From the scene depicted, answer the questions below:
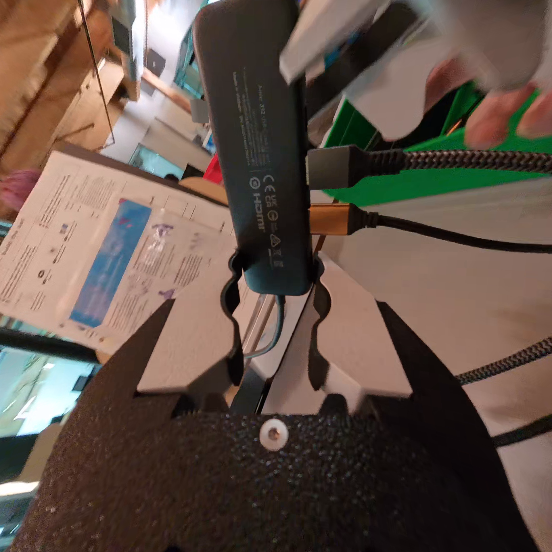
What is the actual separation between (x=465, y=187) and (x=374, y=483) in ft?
1.146

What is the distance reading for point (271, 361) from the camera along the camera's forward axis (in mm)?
460

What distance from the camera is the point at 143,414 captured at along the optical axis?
0.057 meters

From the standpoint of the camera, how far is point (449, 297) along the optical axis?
0.832 feet

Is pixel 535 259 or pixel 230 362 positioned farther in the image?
pixel 535 259

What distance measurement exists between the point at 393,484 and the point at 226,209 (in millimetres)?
396

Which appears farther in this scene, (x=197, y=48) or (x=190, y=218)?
(x=190, y=218)

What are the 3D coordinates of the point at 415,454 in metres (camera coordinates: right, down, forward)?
(0.028, 0.036, 0.047)

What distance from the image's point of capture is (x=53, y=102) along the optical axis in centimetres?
395.4

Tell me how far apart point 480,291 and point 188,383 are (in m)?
0.287

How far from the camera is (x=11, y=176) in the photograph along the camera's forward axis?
39.81 inches

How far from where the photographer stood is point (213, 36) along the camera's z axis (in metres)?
0.076

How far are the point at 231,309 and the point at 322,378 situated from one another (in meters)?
0.050

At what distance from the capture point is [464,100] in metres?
0.334

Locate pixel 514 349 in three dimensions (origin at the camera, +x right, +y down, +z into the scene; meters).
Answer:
(0.204, 0.063, 0.198)

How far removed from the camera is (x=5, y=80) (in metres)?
2.847

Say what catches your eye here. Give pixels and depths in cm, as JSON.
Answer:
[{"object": "green bin", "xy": [418, 185], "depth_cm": 30.6}, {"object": "gold plug", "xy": [328, 219], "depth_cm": 10.6}, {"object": "dark grey hub", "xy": [256, 134], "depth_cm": 9.0}, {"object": "grey plug", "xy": [334, 167], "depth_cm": 9.3}]

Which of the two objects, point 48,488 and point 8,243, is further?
point 8,243
